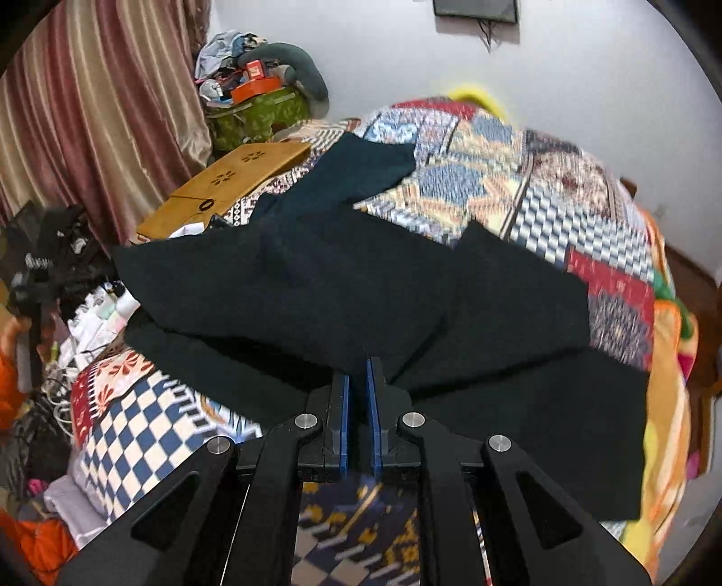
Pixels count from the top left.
So how far away from us is the surface at 349,262 in this picture? Give it in centimetres. Digits only.
Answer: 22.7
What's the z-distance of the surface at 433,133 from the camera? Give it in centimetres. Digits only.
Answer: 55.6
Is the surface at 354,111 nearer the camera than the surface at 486,236, or is it the reverse?
Answer: surface at 486,236
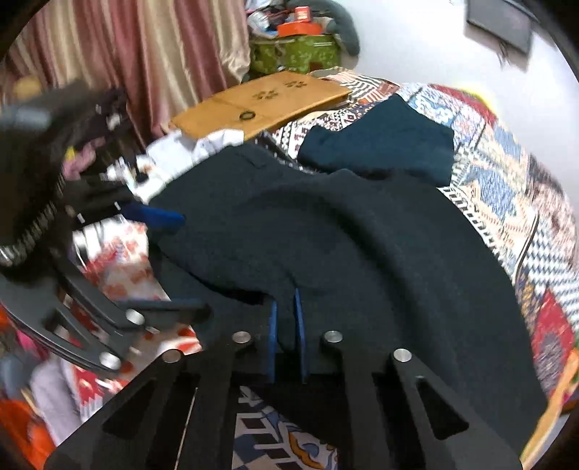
So how far away from us is the surface at 165,108 in this picture? Give it in centimetres. Digits only.
Answer: 110.9
What's the z-distance of the surface at 111,326 from the camera? Give it in centimetres. Digits only.
Answer: 7.4
Is the surface at 150,112 nearer the camera than the surface at 347,360, or is it the reverse?
Answer: surface at 347,360
